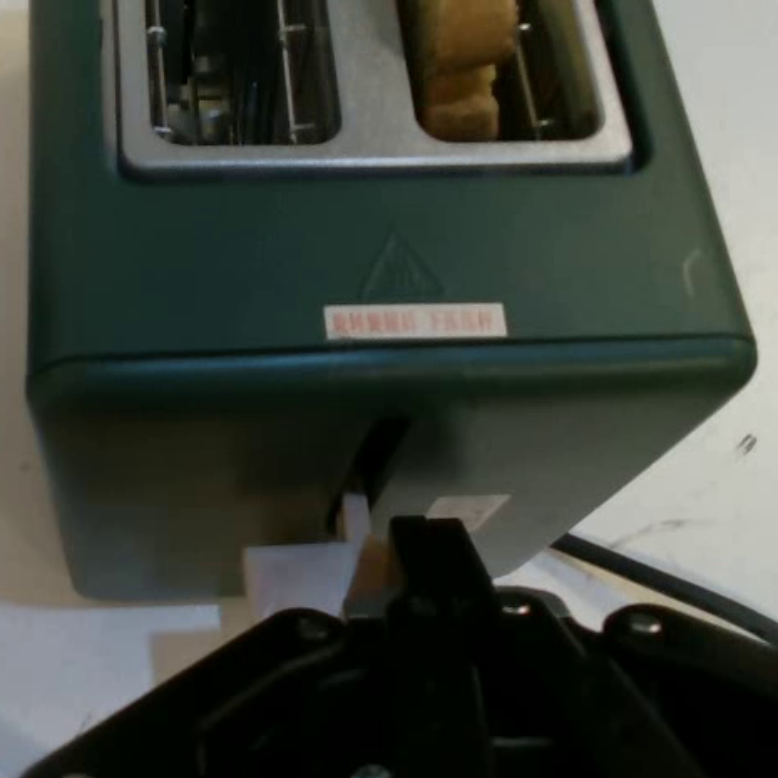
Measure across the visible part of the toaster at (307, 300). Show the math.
Physical size ≈ 12.3 cm
Edges: (30, 300), (742, 300)
Size in pixels = 742 − 30 = 712 px
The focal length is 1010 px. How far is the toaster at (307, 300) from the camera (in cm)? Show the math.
Depth = focal length × physical size ÷ size in pixels = 1010 × 12.3 ÷ 712 = 17.4 cm
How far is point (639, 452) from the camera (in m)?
0.203
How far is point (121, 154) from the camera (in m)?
0.176
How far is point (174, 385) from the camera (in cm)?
16.4
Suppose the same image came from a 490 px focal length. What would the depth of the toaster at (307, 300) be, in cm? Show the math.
Depth = focal length × physical size ÷ size in pixels = 490 × 12.3 ÷ 712 = 8.5 cm
